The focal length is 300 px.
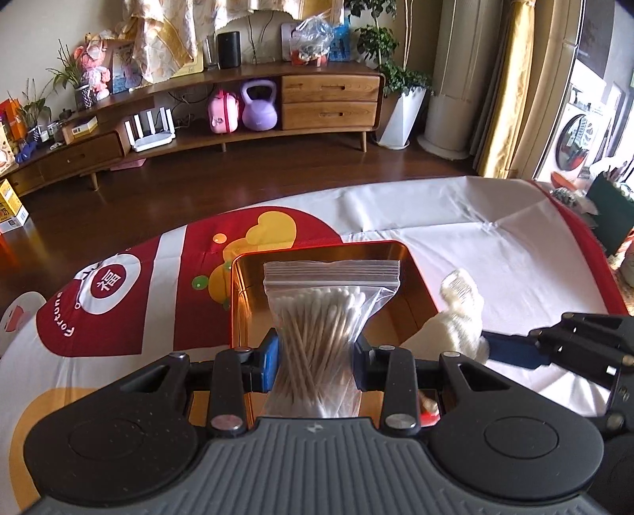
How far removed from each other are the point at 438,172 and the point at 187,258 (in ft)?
4.96

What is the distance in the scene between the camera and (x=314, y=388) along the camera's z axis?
0.409ft

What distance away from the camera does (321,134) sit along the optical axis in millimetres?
1698

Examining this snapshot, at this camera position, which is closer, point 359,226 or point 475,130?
point 359,226

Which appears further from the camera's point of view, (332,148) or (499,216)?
(332,148)

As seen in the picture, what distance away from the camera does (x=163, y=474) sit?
3.8 cm

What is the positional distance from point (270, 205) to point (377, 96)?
1249 mm

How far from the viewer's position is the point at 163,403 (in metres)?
0.06

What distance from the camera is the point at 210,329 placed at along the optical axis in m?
0.30

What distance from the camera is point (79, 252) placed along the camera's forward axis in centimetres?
103.0

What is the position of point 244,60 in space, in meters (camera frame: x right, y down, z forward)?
(-0.387, -1.137, 1.341)

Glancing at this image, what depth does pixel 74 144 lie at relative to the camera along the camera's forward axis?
1.07m

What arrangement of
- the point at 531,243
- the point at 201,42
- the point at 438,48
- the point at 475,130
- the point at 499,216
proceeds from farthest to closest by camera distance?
1. the point at 475,130
2. the point at 438,48
3. the point at 201,42
4. the point at 499,216
5. the point at 531,243

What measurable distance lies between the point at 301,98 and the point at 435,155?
89.2 centimetres

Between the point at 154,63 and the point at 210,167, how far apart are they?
2.252 feet

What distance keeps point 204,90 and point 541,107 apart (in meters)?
1.93

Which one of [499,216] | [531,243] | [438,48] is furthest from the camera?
[438,48]

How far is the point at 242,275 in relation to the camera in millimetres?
306

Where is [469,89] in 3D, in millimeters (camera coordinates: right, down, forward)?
(860, -964, 1263)

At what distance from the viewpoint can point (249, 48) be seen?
1299 mm

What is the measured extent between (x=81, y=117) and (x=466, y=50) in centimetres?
202.9

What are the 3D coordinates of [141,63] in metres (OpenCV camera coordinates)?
(-0.891, -1.037, 1.075)

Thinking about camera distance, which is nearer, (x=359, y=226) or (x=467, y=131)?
(x=359, y=226)
